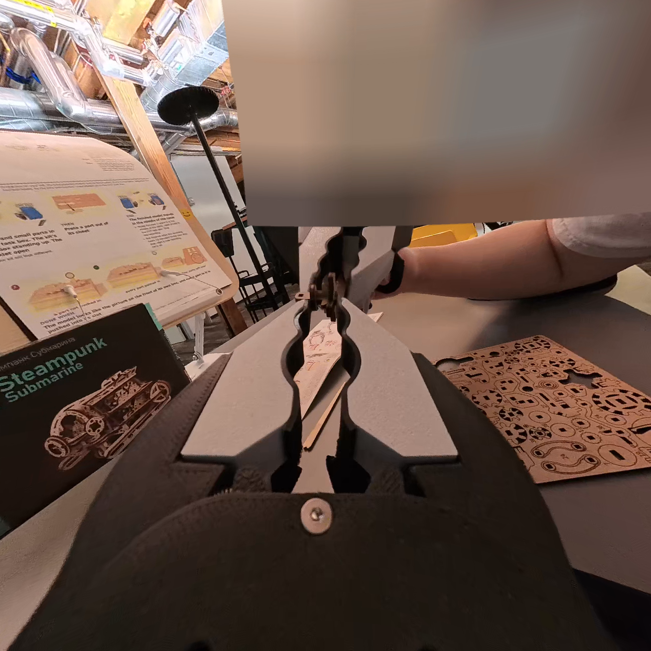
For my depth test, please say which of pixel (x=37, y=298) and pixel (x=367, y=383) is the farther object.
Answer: pixel (x=37, y=298)
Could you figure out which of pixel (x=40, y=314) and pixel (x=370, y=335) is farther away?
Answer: pixel (x=40, y=314)
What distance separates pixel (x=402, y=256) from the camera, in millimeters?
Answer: 314 mm
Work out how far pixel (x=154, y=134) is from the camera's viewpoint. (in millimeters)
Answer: 2675 mm
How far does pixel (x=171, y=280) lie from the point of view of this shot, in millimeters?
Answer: 460 mm
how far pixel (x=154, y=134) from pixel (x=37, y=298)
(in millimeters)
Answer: 3250 mm
